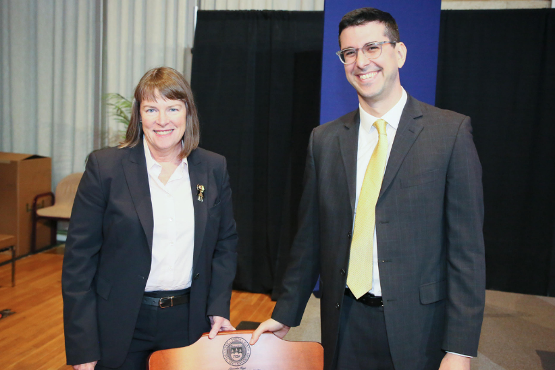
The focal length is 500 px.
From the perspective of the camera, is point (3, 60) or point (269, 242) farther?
point (3, 60)

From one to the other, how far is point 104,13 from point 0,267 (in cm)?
309

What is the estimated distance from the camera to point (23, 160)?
5.62 m

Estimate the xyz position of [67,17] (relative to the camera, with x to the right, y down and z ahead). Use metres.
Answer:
(-2.53, -2.02, 6.00)

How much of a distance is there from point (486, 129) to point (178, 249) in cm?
380

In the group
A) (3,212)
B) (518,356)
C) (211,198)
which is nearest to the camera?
(211,198)

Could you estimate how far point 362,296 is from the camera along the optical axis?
1.55 m

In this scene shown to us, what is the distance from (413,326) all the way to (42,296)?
13.0ft

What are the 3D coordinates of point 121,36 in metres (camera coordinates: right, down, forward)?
(-1.81, -1.72, 5.78)

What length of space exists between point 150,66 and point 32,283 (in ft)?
8.64

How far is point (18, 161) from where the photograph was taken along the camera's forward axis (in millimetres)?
5523

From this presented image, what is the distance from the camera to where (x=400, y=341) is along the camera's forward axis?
1.48 m

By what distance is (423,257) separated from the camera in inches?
58.5

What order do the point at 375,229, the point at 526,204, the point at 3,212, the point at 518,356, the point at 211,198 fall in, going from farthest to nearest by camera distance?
the point at 3,212 > the point at 526,204 > the point at 518,356 > the point at 211,198 > the point at 375,229

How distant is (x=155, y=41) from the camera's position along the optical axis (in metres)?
5.66

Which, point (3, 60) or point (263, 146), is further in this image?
point (3, 60)

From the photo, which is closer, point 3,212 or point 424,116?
point 424,116

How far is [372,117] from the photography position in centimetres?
159

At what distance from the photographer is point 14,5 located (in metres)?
6.12

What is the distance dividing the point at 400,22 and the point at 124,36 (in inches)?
131

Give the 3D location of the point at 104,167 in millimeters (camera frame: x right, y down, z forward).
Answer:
(-597, -60, 1731)

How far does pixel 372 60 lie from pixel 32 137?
5.88 m

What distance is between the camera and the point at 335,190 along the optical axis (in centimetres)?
160
